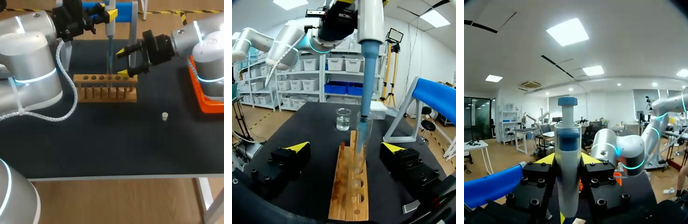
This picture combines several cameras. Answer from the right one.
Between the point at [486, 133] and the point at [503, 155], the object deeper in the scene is the point at [486, 133].
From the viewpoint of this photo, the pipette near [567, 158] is 0.4 ft away.
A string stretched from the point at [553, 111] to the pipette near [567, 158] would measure 20.7 ft.
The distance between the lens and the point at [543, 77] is 11.1 ft.
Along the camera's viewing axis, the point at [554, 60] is 7.6 ft out.
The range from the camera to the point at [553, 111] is 20.5 ft.
